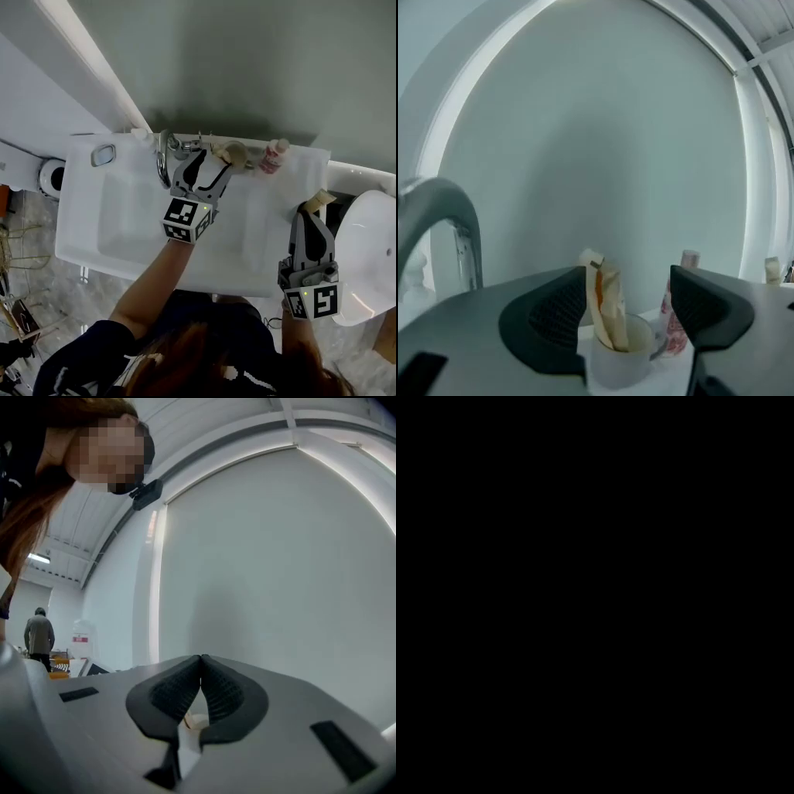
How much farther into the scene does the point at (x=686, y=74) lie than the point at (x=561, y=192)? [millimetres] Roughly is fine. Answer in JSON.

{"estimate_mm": 163}

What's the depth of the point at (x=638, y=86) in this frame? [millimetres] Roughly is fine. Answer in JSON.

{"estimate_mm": 461}

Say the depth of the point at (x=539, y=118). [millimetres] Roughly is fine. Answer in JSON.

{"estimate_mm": 373}

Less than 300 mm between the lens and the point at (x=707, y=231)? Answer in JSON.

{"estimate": false}

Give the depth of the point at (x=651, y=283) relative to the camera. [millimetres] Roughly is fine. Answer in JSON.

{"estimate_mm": 454}

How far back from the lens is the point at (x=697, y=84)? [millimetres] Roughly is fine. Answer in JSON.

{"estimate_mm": 575}

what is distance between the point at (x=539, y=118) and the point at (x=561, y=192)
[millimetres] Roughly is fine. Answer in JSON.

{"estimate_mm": 215}

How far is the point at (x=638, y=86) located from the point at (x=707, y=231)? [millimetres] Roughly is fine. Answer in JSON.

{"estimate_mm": 728}

